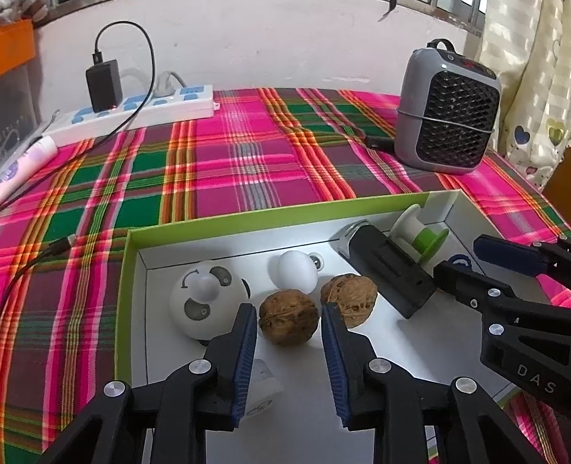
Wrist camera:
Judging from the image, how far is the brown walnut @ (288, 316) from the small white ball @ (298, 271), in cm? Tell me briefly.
roughly 2.9 cm
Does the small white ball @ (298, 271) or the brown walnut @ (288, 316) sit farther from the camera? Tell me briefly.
The small white ball sits farther back.
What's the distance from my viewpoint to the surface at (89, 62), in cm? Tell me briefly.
It's roughly 35.6 cm from the lens.
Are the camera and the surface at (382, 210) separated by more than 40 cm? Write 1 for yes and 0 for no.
0
